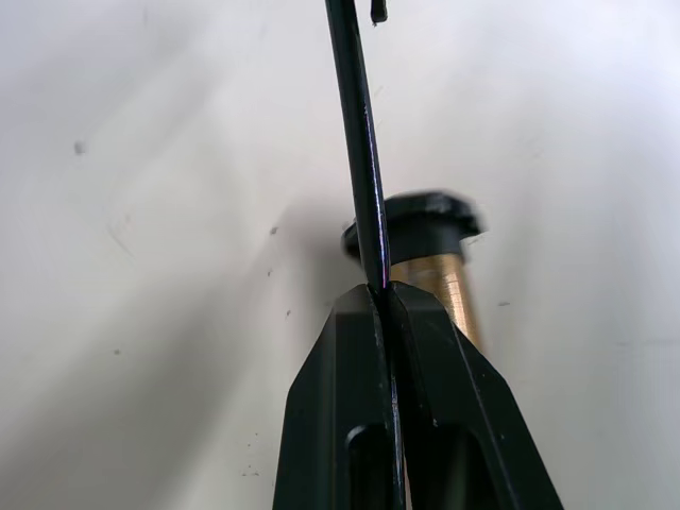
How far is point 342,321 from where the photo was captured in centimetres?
7.4

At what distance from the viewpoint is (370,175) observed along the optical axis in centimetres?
9.3

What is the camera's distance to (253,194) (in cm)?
15.5

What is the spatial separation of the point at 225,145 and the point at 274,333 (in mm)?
78

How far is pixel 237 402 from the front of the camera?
12.2cm

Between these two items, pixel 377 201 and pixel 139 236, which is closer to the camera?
pixel 377 201

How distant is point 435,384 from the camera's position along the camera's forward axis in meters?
0.062

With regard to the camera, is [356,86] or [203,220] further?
[203,220]

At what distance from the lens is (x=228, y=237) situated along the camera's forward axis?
14.4cm

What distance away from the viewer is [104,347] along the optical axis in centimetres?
11.9

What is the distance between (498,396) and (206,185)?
12.4 centimetres

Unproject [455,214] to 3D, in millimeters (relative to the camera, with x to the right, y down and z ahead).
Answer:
(37, -13, 135)

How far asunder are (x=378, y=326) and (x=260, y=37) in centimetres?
17.7

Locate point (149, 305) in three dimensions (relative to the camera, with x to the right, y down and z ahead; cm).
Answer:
(-5.9, 1.6, 12.7)

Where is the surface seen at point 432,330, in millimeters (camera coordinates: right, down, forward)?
(16, 13, 70)

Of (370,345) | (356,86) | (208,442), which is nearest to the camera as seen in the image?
(370,345)

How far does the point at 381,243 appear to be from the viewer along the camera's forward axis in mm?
93

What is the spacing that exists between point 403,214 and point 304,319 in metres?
0.047

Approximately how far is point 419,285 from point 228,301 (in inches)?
2.39

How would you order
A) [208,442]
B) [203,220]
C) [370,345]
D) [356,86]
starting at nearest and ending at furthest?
[370,345] → [356,86] → [208,442] → [203,220]

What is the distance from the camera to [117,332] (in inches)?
4.78

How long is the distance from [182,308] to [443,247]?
8.5 cm

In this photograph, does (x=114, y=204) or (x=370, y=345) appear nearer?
(x=370, y=345)
